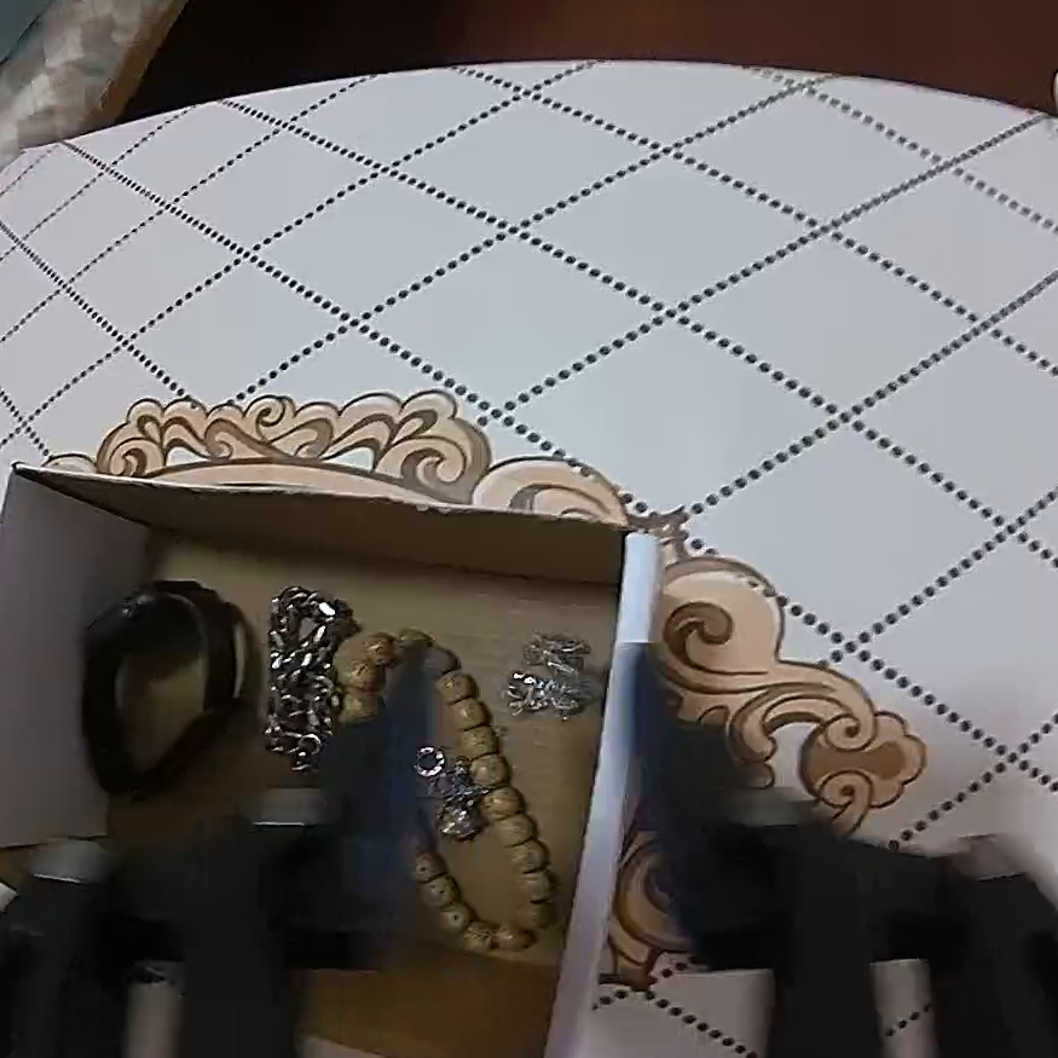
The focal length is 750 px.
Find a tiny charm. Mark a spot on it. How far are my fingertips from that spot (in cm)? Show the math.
Where the fingertips would meet: at (532, 680), depth ≈ 12.9 cm
Tiny charm: at (555, 681), depth ≈ 20.1 cm
Forward = object depth - fingertip depth = 20.1 - 12.9 = 7.2 cm
Right of the fingertips ≈ 0.7 cm
Down from the fingertips ≈ 2.0 cm
Distance = √(forward² + right² + down²) = √(7.2² + 0.7² + 2.0²) = 7.5 cm
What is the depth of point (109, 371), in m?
0.268
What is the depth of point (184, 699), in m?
0.221
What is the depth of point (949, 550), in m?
0.192
